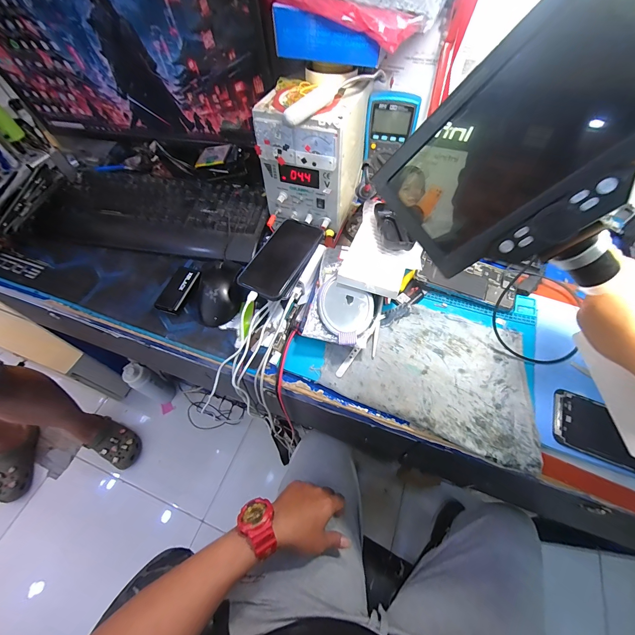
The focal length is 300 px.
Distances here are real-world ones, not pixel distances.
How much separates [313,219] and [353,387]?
320mm

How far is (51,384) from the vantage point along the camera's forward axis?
37.81 inches

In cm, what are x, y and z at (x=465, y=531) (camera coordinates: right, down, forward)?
(27.8, 39.9, 56.3)

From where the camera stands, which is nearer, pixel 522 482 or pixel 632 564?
pixel 522 482

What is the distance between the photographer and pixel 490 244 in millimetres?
257

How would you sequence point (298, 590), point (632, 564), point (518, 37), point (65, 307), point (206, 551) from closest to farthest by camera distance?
point (518, 37)
point (206, 551)
point (298, 590)
point (65, 307)
point (632, 564)

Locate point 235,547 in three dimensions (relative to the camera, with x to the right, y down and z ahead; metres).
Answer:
(-0.108, 0.303, 0.402)

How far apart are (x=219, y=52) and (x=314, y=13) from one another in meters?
0.176

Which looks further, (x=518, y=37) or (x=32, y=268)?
(x=32, y=268)

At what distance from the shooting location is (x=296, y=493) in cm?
47.8

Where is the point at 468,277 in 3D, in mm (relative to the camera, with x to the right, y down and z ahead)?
(251, -67, 495)

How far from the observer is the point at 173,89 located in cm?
55.6

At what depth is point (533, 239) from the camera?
240mm

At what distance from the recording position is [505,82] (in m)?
0.208

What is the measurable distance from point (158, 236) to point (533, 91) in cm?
59.8

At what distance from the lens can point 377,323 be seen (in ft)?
1.543

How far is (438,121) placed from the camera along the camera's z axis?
0.234 m

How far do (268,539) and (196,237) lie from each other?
0.506m

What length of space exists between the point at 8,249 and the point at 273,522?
0.696m

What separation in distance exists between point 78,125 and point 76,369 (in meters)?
0.788

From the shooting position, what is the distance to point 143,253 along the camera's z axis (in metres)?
0.588

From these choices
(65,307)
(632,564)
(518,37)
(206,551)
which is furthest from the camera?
(632,564)

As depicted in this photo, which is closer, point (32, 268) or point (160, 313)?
point (160, 313)
